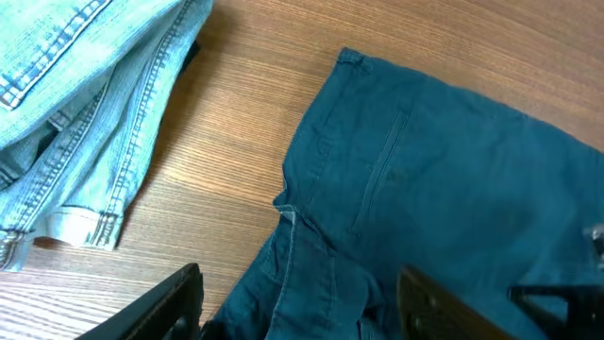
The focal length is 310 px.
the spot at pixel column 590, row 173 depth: 14.6 in.
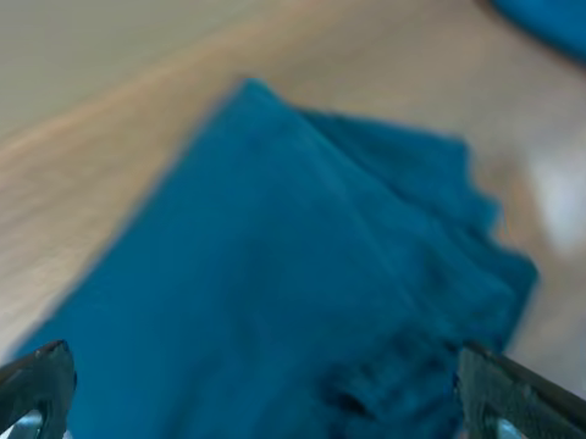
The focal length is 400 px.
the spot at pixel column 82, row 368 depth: 9.9 in.
